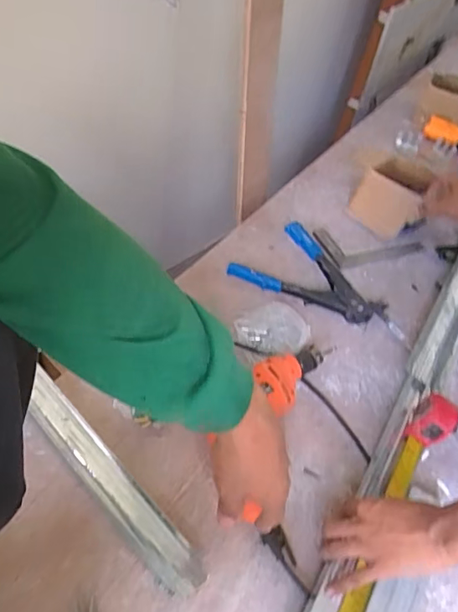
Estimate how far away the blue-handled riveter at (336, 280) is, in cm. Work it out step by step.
Opposite edges: (225, 268), (403, 338)
True size ≈ 34.0 cm
Size in the image = √((403 - 225)² + (338 - 268)²) = 191 px
Focal length ≈ 510 px
Depth = focal length × true size / size in the image = 510 × 34.0 / 191 = 90.8 cm
